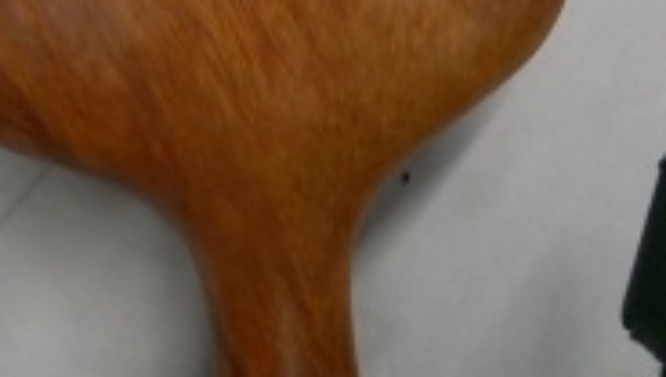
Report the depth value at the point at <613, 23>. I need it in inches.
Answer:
5.4 in
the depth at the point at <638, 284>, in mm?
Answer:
95 mm
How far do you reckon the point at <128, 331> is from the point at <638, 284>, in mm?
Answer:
67 mm
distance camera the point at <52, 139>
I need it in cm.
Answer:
8.5 cm
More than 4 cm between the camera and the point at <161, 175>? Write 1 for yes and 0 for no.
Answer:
1
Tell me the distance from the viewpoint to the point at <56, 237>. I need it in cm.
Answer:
11.2 cm
